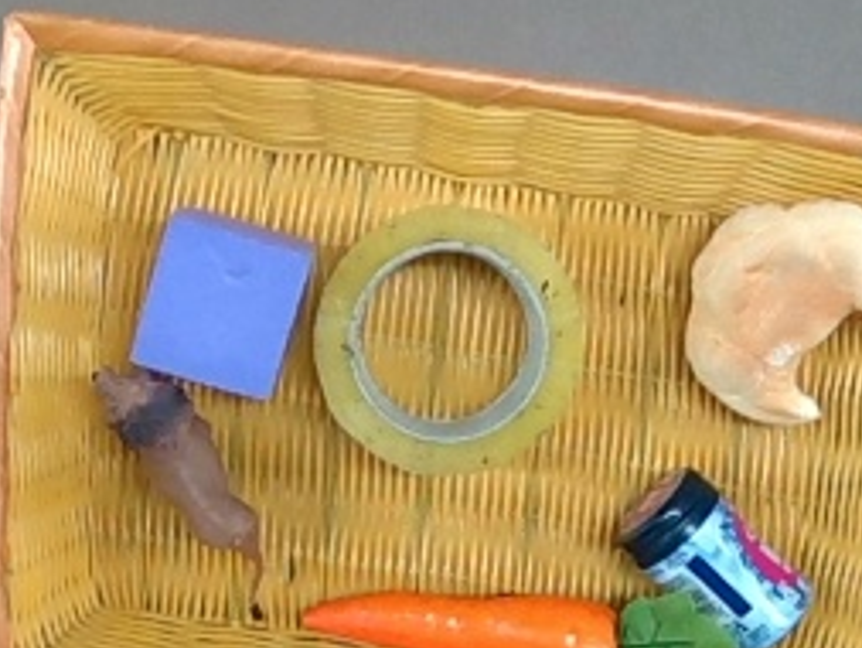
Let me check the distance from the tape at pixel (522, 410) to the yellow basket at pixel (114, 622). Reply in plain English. Around 20.7 cm.
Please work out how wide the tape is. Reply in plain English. It measures about 11.1 cm.
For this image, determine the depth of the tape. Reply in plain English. Its depth is about 56.5 cm.
